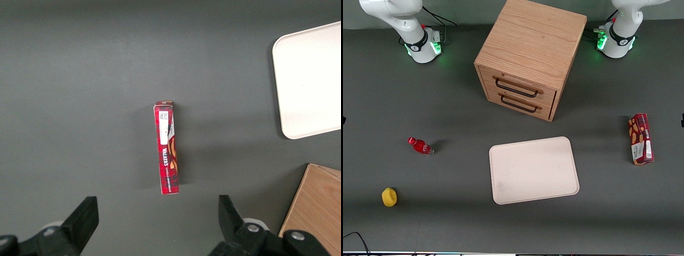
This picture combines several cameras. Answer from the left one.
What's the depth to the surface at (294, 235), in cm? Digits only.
9.5

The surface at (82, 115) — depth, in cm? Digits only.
55.1

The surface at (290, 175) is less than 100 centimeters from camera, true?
yes

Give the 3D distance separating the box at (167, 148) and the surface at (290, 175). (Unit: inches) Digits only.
15.0

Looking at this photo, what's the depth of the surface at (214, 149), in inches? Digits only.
22.4

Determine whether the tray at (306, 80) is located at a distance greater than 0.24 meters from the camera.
yes

